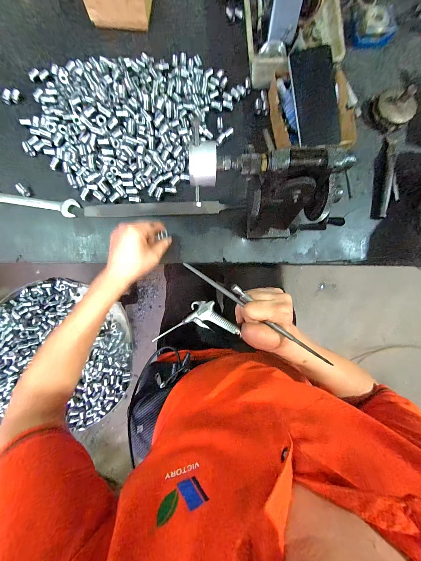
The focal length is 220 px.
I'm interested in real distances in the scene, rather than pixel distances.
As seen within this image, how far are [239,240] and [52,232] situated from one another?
1.142 feet

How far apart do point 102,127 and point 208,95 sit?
0.22 m

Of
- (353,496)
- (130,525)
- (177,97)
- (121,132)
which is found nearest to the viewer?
(353,496)

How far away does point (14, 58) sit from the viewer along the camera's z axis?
1.434ft

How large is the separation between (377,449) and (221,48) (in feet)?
2.40

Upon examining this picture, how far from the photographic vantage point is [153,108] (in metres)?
0.38

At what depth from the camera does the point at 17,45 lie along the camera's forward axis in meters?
0.44

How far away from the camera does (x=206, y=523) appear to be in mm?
163

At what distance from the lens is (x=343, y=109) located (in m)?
0.41

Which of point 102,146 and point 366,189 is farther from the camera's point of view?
point 366,189

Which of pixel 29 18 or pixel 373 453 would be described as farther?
pixel 29 18

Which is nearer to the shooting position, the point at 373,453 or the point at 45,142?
the point at 373,453

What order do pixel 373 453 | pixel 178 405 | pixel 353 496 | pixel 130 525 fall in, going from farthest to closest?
pixel 178 405
pixel 373 453
pixel 130 525
pixel 353 496

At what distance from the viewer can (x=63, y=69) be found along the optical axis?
0.42 m

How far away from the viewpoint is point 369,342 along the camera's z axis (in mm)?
1043

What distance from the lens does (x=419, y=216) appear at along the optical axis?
420 millimetres

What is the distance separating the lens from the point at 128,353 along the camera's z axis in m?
0.57

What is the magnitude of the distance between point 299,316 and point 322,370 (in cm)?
75.4

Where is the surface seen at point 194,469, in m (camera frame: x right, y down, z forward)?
(-0.016, 0.182, 0.207)

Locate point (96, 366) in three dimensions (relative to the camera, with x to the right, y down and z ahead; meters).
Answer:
(-0.290, 0.219, 0.550)

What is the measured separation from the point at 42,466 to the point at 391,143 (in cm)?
73.9

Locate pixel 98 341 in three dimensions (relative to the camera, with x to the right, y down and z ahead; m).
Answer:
(-0.290, 0.159, 0.559)

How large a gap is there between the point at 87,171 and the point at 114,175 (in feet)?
0.16
